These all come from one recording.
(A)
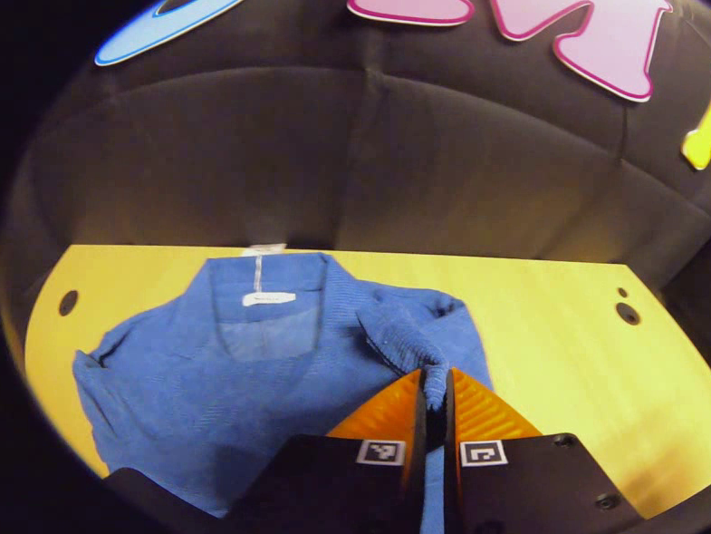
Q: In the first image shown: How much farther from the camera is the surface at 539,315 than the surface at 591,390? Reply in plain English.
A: Estimated 9.2 cm.
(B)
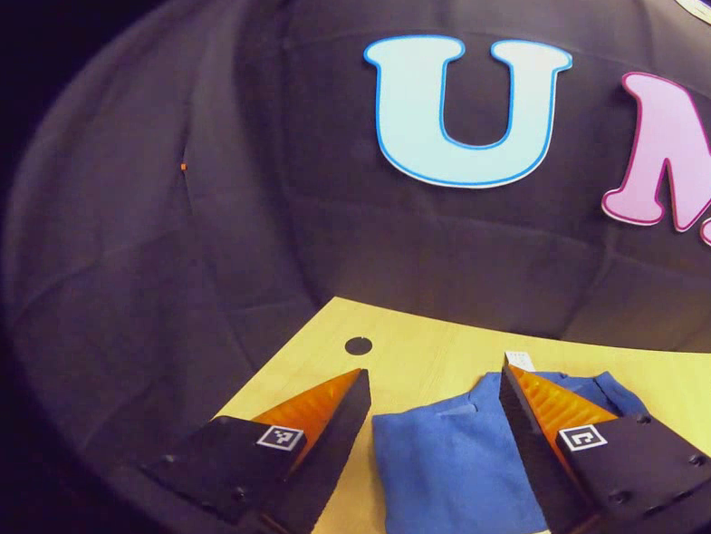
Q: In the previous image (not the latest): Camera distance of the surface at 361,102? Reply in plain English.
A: Around 22.9 cm.
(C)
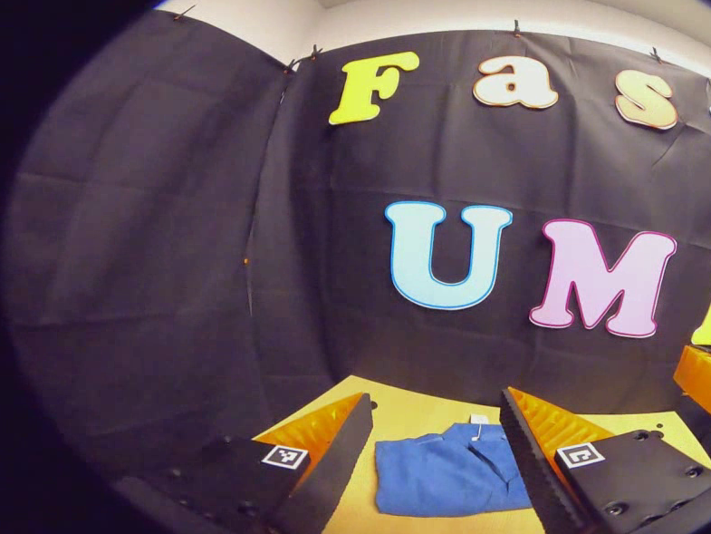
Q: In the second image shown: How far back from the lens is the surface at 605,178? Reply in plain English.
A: Approximately 22.1 cm.
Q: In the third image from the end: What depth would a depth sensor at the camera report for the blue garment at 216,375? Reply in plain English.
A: It's about 20.1 cm away.
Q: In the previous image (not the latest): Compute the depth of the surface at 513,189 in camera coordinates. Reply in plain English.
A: 27.3 cm.
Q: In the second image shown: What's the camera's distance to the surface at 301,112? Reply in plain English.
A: Maybe 33.8 cm.
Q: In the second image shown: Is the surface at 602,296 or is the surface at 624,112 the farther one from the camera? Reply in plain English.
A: The surface at 602,296, I'd say.
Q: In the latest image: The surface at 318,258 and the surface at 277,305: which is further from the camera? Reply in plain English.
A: the surface at 277,305
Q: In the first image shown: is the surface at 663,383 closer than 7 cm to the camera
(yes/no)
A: No.
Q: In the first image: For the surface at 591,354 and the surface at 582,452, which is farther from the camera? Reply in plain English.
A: I think the surface at 591,354.
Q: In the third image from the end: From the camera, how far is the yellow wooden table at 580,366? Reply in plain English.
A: About 21.8 cm.
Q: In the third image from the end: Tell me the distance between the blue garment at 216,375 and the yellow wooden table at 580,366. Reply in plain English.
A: About 34.7 cm.
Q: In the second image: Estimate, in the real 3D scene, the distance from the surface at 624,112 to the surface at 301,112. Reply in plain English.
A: About 40.0 cm.
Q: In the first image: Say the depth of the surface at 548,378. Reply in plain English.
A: Somewhere near 20.8 cm.
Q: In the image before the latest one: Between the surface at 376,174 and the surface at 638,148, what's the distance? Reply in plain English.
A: That's roughly 31.8 cm.
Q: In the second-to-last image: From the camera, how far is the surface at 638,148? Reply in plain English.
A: Around 17.4 cm.
